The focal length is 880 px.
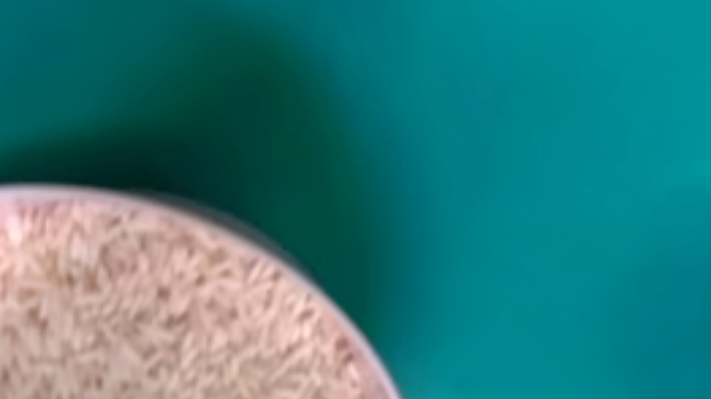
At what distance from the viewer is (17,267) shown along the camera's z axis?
17.9 cm

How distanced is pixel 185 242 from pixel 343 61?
4.8 centimetres

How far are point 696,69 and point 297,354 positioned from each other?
10.4 cm

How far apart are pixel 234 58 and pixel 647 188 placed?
0.301 feet

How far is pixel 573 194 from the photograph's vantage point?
193 millimetres

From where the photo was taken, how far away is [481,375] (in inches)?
7.98

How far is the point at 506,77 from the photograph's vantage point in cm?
18.7

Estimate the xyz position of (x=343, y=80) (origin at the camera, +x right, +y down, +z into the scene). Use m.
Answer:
(-0.002, -0.024, 0.187)

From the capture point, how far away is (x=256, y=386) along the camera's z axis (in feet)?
0.594

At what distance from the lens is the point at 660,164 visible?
19.1 centimetres

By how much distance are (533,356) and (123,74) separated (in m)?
0.106

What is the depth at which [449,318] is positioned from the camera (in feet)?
0.654

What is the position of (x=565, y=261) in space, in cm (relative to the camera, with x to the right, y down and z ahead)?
(4.8, 1.4, 19.6)

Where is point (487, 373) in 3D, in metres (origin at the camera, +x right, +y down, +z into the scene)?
(0.031, 0.041, 0.203)

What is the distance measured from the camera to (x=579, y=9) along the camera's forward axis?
184 millimetres

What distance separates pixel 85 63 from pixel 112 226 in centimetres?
3.3

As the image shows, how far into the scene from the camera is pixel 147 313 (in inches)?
7.01

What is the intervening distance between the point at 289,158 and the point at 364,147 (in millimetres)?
16
